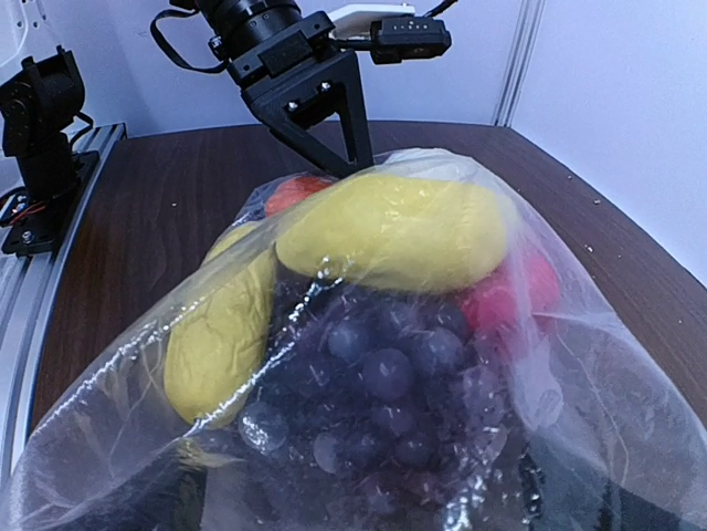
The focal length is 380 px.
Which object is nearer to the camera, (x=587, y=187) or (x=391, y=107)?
(x=587, y=187)

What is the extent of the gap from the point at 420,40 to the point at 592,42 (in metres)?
0.505

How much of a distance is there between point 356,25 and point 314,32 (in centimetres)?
4.6

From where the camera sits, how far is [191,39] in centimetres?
43.8

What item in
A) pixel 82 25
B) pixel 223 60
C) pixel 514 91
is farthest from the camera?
pixel 514 91

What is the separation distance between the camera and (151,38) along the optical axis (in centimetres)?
41.6

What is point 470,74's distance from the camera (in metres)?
0.635

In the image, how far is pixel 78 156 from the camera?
14.68 inches

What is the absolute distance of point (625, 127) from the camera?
46.3 centimetres

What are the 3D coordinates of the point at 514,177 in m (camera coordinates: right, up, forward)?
(0.218, 0.121, 0.488)

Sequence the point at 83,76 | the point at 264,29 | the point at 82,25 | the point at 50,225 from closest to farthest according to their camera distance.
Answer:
the point at 264,29, the point at 50,225, the point at 82,25, the point at 83,76

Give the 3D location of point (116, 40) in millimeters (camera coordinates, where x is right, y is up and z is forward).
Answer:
(-353, 324, 398)

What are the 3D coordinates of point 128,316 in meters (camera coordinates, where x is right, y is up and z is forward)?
(-0.162, -0.038, 0.228)

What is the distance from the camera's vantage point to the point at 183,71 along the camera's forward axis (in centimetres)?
46.5

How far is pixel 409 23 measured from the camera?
20.9cm

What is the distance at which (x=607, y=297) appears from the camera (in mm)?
314

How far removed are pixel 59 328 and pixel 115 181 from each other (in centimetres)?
21.3

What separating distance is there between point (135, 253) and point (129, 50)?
0.367 meters

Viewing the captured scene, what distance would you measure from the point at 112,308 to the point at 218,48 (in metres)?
0.197

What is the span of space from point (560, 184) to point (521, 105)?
0.268 metres

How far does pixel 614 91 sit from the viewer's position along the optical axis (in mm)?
466

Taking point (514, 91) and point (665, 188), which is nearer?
point (665, 188)
